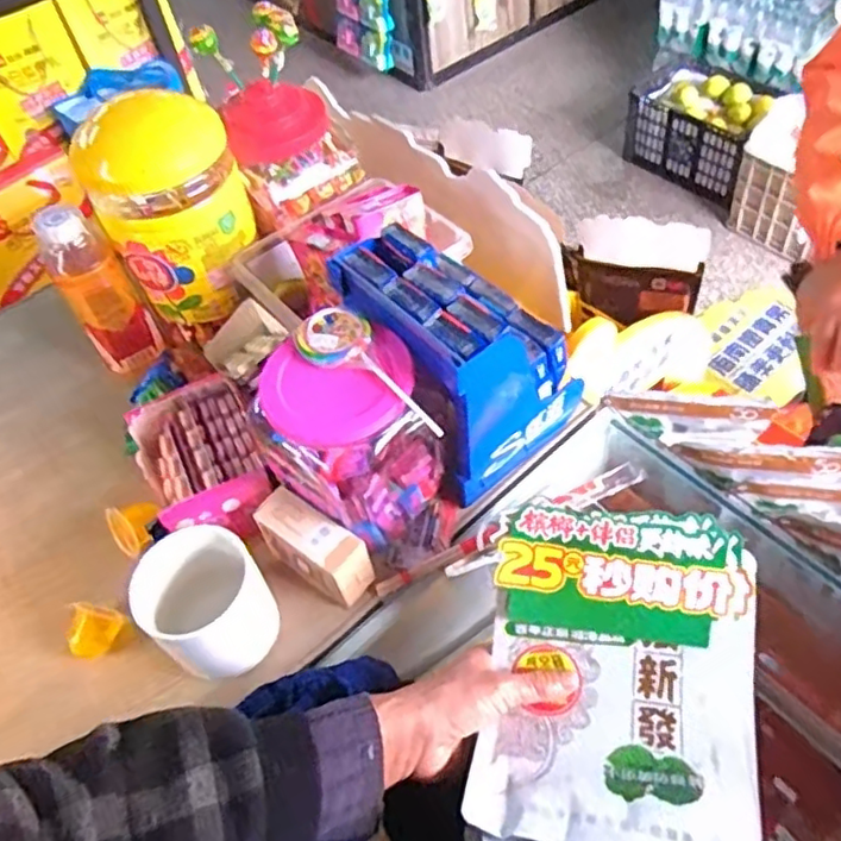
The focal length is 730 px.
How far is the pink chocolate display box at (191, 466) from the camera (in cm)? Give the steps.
Endpoints: (215, 374), (214, 524)
Actual size: about 13.6 cm
Size in the image = sqrt((215 - 214)^2 + (524 - 374)^2) = 150 px
Depth = focal length * actual size / size in the image = 730 * 13.6 / 150 = 66.2 cm
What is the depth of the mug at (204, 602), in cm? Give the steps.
Endpoints: (208, 525), (208, 679)
Actual size: about 12.0 cm
Size in the image = 679 - 525 = 154 px
Depth = focal length * actual size / size in the image = 730 * 12.0 / 154 = 56.9 cm
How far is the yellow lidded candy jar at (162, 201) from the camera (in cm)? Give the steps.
Endpoints: (112, 98), (229, 317)
Actual size: about 24.8 cm
Size in the image = sqrt((229 - 112)^2 + (317 - 98)^2) = 248 px
Depth = focal length * actual size / size in the image = 730 * 24.8 / 248 = 73.0 cm
